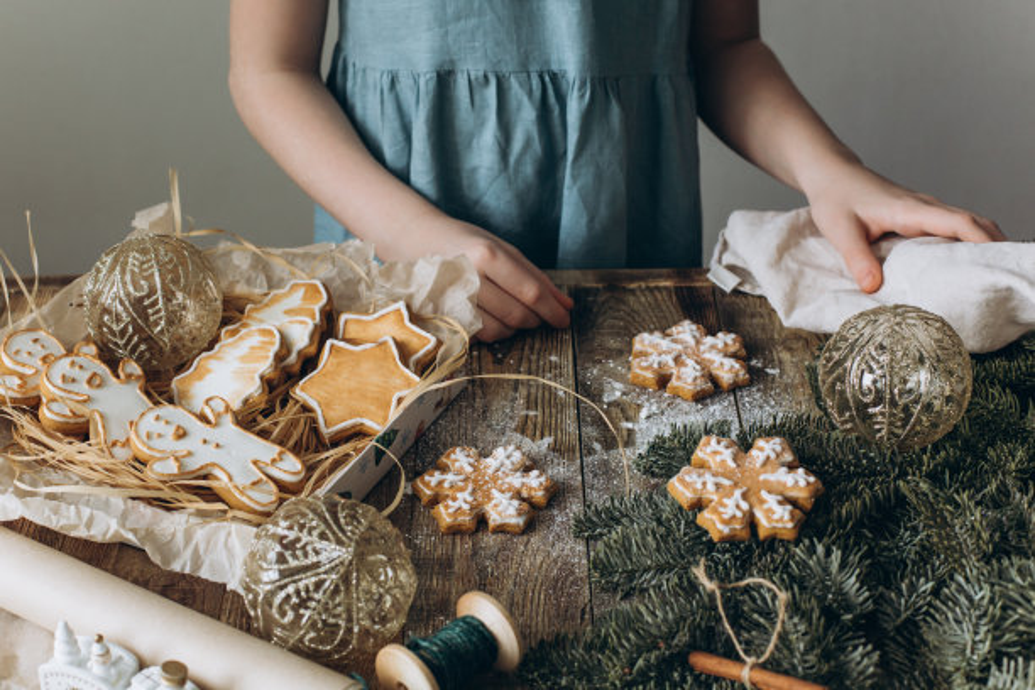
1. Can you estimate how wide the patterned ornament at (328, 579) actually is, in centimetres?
approximately 7.8 centimetres
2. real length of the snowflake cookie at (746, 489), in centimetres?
approximately 7.5 centimetres
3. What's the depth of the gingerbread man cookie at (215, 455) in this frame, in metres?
approximately 0.804 metres
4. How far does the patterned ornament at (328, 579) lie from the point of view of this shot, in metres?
approximately 0.708 metres
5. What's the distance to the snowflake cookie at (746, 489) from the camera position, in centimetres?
approximately 77.3 centimetres
